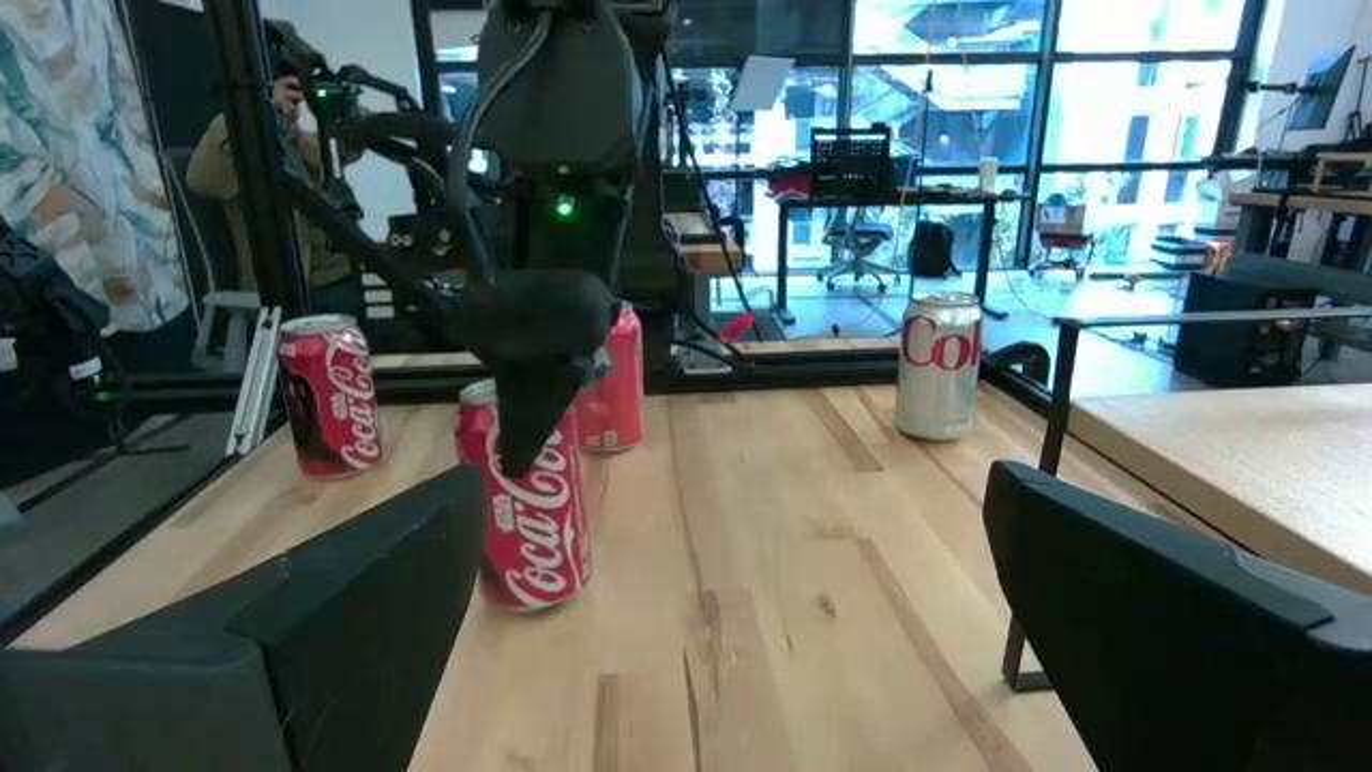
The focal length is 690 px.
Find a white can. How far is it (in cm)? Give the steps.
Pixel: (940, 331)
Edge pixels: (933, 439), (945, 292)
Span in the image = √((945 - 933)² + (439 - 292)²) = 147 px
Real span ≈ 13.0 cm
Distance from the camera = focal length × real span / span in the image = 690 × 13.0 / 147 = 61.0 cm
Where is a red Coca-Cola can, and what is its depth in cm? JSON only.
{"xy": [537, 550], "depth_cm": 38.6}
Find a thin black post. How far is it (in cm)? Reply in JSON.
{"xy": [264, 200], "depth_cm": 78.6}
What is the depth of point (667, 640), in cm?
38.7
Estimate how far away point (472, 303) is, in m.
0.29
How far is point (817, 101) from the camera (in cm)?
419.2
